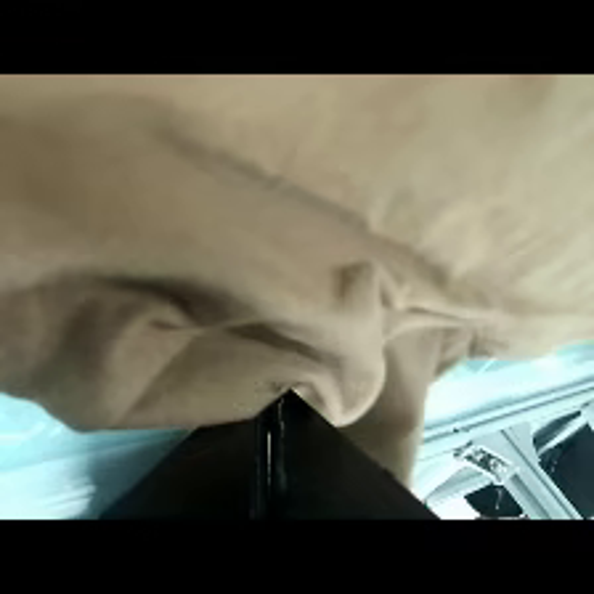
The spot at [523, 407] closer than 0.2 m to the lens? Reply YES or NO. NO
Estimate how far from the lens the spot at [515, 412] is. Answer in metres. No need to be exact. 0.45 m
